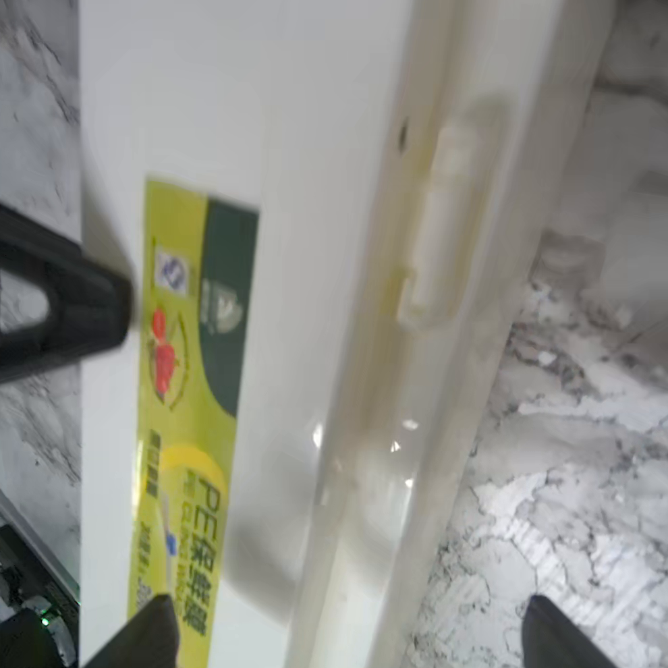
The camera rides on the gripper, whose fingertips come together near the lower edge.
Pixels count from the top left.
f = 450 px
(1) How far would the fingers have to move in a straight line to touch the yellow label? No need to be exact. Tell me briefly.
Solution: approx 0.08 m
